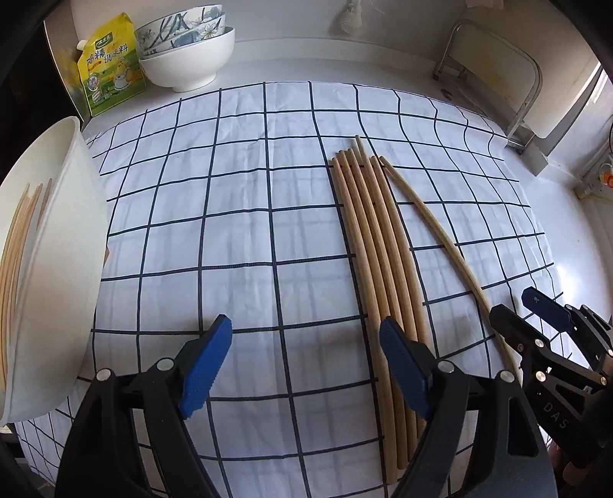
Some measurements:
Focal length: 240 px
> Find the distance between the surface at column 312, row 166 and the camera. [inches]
About 6.9 in from the camera.
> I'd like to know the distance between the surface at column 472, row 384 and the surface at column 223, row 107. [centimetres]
I'd say 27.9 cm.
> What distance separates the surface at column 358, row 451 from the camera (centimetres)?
The surface at column 358, row 451 sits about 9.9 cm away.
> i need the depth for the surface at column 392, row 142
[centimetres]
I'd say 19.8 cm.
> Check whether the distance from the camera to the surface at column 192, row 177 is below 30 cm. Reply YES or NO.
YES
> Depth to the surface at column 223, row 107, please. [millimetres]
191 mm.
